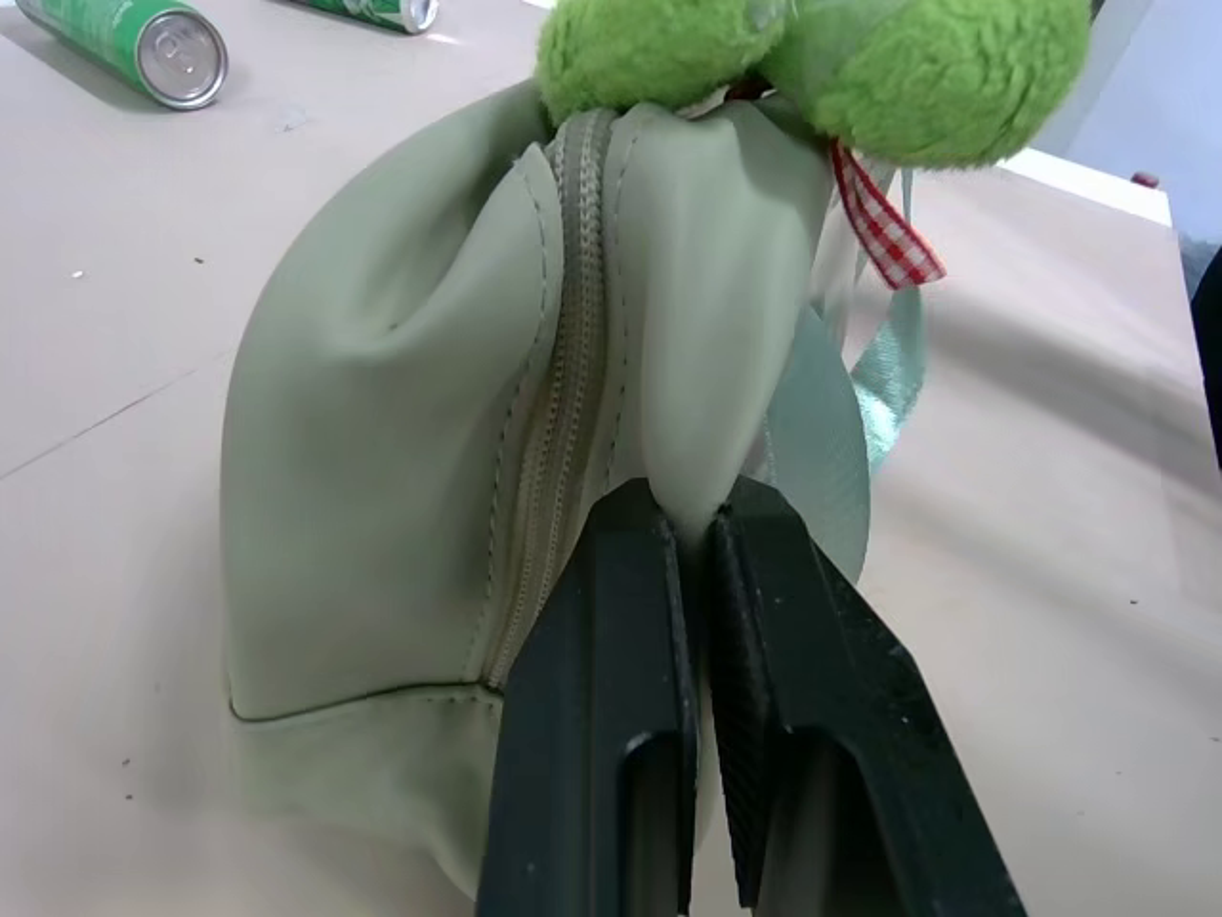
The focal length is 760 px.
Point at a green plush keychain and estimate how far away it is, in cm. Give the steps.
Location: (930, 85)
Edges: (539, 84), (1070, 84)
Span in the image = 1070 − 539 = 531 px
Real span ≈ 6.7 cm
Distance from the camera = focal length × real span ÷ span in the image = 760 × 6.7 ÷ 531 = 9.6 cm
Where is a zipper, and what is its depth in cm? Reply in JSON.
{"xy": [562, 428], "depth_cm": 10.2}
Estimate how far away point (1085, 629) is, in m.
0.265
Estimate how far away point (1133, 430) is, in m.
0.368
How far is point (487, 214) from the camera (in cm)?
9.6
